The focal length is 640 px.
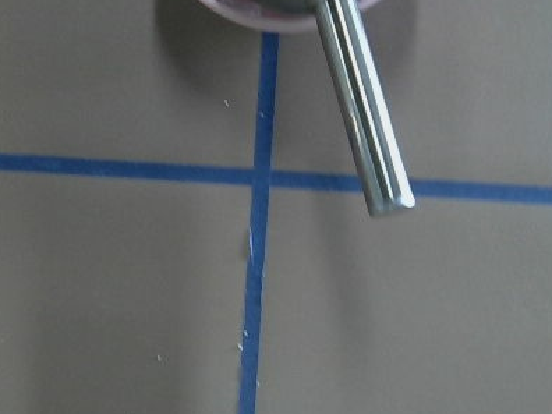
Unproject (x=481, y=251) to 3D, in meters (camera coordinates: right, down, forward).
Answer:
(0.116, 0.025, 0.367)

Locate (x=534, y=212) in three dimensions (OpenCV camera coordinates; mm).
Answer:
(146, 3, 369)

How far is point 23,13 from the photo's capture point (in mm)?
371

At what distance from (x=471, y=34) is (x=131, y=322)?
0.26 m

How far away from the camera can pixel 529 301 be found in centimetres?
36.6

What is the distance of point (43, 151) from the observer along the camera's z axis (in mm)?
367

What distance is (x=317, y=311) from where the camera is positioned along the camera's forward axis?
36.5 centimetres

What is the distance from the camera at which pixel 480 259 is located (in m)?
0.37

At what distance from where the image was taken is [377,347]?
364mm

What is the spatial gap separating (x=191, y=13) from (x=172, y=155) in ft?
0.27

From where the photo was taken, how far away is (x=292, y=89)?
1.215 ft

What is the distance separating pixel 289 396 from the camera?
1.189 feet

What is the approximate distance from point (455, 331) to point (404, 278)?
0.133 feet

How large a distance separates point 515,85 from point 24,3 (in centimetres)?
28.7

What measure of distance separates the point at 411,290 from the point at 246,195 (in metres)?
0.11

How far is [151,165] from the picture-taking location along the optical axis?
367 mm

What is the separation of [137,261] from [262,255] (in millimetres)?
72

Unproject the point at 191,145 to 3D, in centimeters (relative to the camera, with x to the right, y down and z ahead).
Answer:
(-4.8, -3.5, 36.8)
